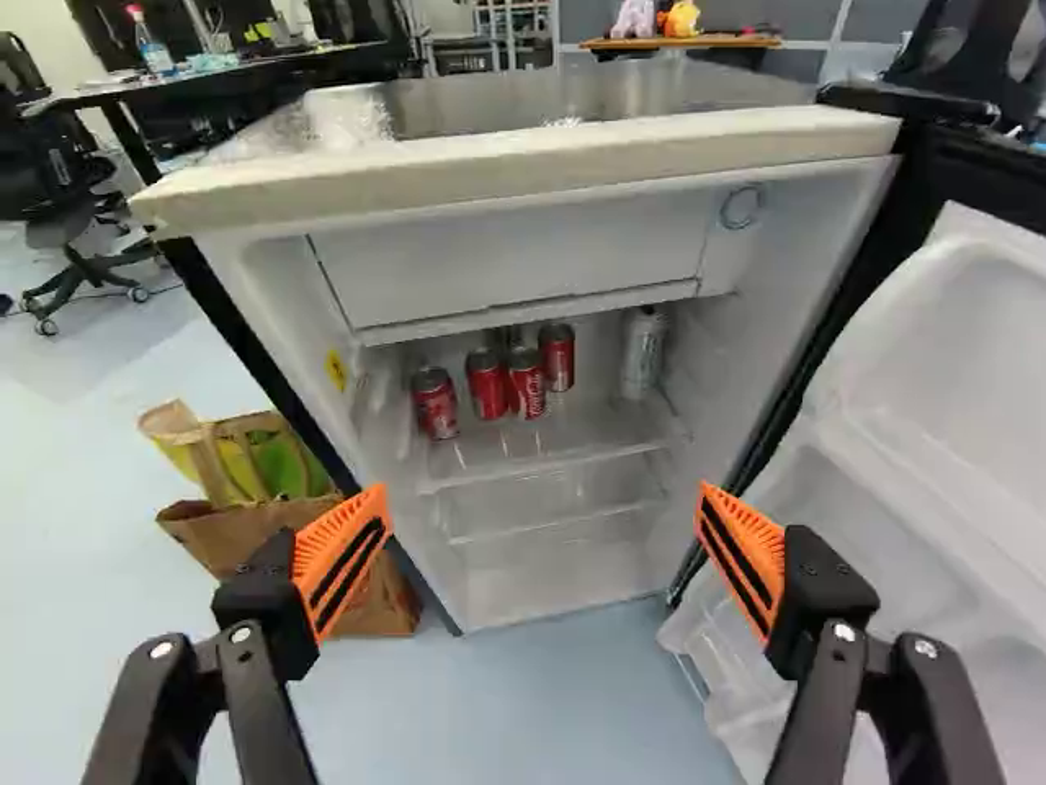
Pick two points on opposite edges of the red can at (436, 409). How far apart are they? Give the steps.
Physical size ≈ 10.7 cm
Edges: (427, 366), (443, 438)
Size in the image = √((443 − 427)² + (438 − 366)²) = 74 px
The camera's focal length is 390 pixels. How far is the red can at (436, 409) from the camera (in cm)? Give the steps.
Depth = focal length × physical size ÷ size in the image = 390 × 10.7 ÷ 74 = 56.4 cm
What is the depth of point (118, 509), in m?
0.97
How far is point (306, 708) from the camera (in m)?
0.67
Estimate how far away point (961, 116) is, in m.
0.20
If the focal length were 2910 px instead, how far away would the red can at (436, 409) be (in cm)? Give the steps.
Depth = focal length × physical size ÷ size in the image = 2910 × 10.7 ÷ 74 = 420.8 cm
